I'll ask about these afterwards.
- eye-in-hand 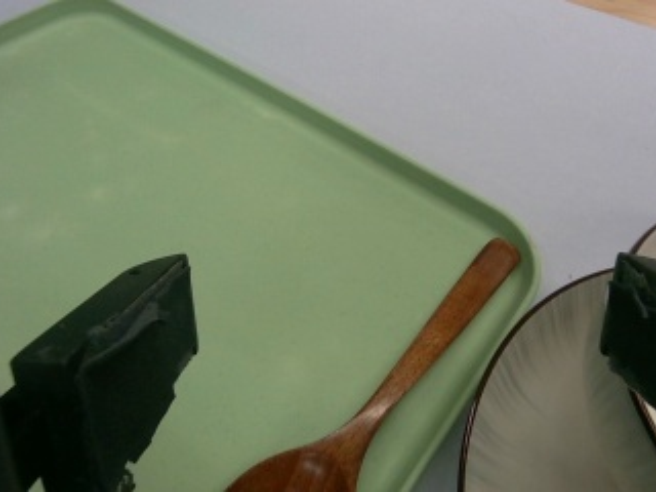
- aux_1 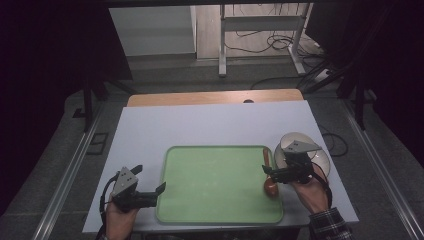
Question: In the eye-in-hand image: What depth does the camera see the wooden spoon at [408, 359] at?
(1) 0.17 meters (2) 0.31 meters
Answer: (1) 0.17 meters

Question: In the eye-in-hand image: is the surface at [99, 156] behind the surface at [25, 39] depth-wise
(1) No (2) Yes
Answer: (1) No

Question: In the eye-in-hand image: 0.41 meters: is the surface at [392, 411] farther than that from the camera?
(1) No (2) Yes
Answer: (1) No

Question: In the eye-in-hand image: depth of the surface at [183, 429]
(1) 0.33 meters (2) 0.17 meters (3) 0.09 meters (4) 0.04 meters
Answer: (2) 0.17 meters

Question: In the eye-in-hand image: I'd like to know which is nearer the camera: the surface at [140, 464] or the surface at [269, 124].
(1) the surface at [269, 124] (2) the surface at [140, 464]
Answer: (2) the surface at [140, 464]

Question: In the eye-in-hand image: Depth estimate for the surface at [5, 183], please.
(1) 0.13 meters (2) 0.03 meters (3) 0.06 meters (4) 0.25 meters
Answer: (4) 0.25 meters

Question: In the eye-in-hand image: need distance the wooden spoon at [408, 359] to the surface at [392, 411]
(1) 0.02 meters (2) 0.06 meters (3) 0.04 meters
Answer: (1) 0.02 meters

